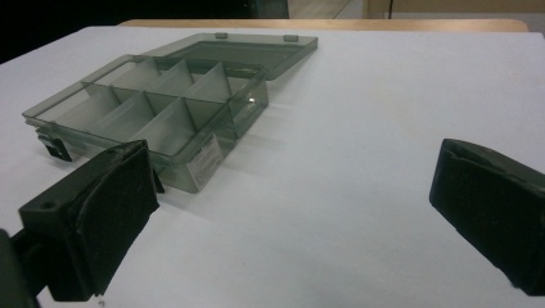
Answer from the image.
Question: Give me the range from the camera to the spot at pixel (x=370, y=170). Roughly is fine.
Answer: roughly 20cm

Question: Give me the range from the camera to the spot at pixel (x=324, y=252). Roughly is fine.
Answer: roughly 16cm

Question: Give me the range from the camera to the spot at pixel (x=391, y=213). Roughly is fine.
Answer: roughly 17cm

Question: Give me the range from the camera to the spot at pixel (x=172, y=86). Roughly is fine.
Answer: roughly 29cm

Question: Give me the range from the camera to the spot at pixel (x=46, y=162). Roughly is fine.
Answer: roughly 27cm

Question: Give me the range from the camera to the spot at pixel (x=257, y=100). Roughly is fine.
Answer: roughly 26cm

